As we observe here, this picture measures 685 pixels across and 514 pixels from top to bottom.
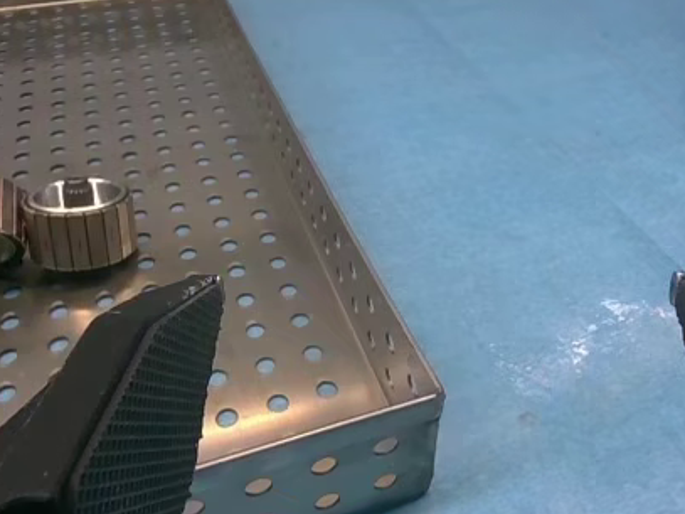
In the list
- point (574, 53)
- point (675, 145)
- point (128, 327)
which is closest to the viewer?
point (128, 327)

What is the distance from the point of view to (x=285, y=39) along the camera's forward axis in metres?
0.412

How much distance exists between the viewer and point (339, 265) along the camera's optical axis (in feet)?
0.710

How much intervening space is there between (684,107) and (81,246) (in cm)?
31.2

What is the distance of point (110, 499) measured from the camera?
6.8 cm

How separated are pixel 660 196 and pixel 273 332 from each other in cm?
18.9

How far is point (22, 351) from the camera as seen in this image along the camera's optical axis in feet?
0.699

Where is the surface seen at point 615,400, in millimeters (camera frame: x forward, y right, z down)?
(211, 87, 46)

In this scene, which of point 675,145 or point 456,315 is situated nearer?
point 456,315

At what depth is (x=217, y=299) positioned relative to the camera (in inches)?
4.04

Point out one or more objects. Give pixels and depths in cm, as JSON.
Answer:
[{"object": "steel tray", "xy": [349, 440], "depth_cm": 15.9}]

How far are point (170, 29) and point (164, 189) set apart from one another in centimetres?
15.7

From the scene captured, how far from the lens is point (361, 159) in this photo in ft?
1.025

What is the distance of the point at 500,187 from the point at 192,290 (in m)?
0.224

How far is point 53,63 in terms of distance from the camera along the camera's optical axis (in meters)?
0.352

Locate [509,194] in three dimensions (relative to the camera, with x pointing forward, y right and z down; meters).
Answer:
(0.292, 0.074, -0.028)

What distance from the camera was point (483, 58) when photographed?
39.1cm

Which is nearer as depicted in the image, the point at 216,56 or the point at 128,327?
the point at 128,327
